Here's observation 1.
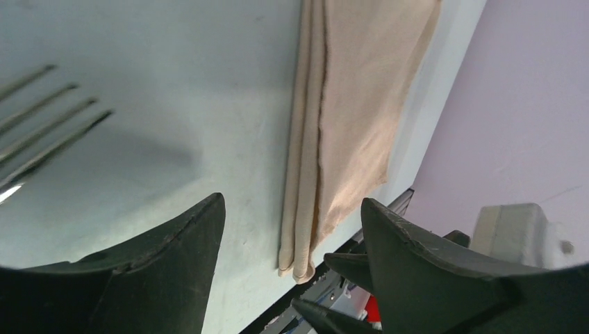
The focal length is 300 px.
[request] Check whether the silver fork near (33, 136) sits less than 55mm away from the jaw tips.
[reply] no
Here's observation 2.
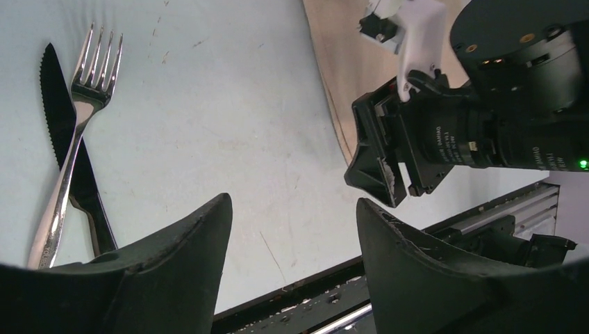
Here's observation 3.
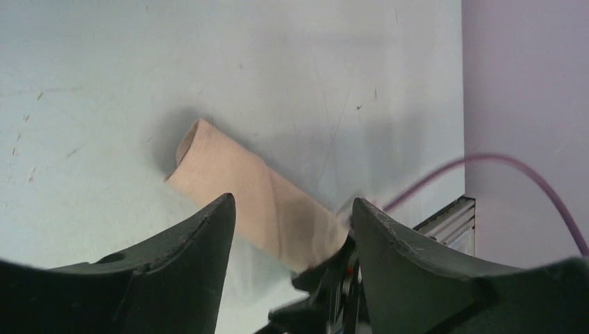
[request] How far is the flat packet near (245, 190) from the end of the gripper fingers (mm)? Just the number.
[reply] 176
